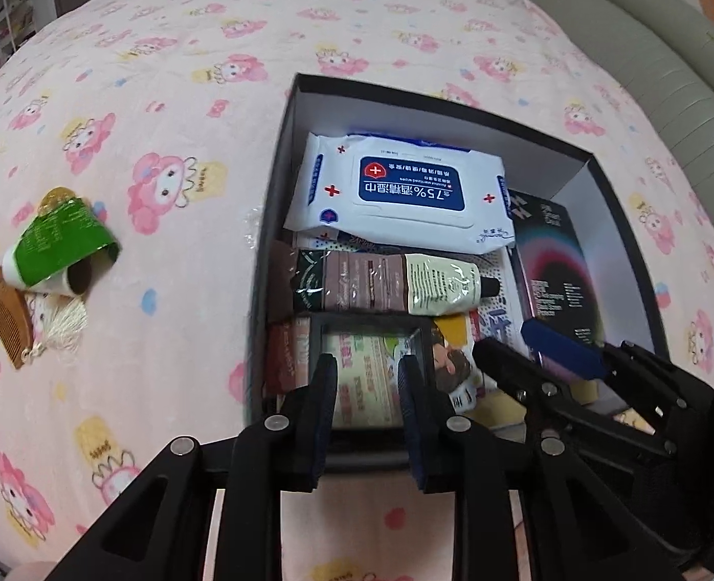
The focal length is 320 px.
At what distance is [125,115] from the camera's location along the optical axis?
0.247m

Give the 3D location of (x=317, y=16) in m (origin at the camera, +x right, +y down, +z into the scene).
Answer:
(-0.078, -0.514, 0.420)

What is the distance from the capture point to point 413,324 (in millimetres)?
183

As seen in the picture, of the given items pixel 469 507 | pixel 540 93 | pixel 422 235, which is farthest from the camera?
pixel 540 93

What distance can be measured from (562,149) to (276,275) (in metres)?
0.281

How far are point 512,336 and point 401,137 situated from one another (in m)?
0.178

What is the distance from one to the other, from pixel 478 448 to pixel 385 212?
0.537 ft

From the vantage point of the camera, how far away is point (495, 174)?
22.2 cm

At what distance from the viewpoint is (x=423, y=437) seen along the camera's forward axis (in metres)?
0.075

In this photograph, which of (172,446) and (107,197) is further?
(107,197)

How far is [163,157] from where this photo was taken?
0.238 meters

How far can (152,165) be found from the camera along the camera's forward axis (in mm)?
233

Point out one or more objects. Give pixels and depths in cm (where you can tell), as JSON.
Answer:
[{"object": "green tube", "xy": [60, 248]}, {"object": "wooden comb", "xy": [8, 314]}, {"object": "pink cartoon-print cover", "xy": [162, 104], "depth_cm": 26.1}]

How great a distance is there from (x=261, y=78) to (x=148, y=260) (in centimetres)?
25.9

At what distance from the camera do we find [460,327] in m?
0.202

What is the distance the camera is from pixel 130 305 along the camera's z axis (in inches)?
7.53

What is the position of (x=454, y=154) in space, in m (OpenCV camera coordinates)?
(0.080, -0.111, 0.232)

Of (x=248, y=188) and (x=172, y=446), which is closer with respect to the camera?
(x=172, y=446)
